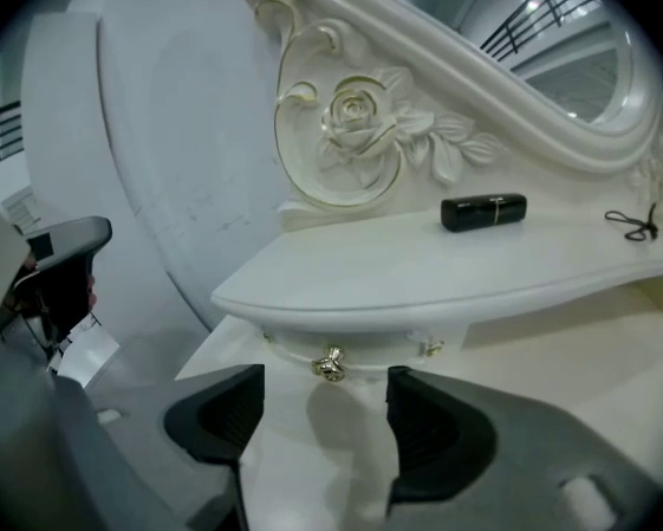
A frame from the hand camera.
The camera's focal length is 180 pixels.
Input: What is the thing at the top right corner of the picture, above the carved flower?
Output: It is a mirror in a curved white frame.
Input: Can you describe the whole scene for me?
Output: A gripper with dark-tipped jaws is reaching toward an ornate white dressing table with a carved rose, gold accents and a mirror. A small black case-like object and a dark cord-like item rest on its raised ledge. The pale wall and floor are visible to the left, along with another piece of grey and black equipment.
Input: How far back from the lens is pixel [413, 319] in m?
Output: about 0.067 m
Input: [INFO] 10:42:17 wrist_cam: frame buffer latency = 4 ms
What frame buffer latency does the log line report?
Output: The log line reports a frame buffer latency of 4 ms.
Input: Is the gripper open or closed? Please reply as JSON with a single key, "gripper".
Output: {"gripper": "open"}
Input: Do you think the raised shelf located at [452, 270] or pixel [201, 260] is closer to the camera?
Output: the raised shelf located at [452, 270]
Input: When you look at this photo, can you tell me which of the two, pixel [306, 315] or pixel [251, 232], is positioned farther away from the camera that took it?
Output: pixel [251, 232]
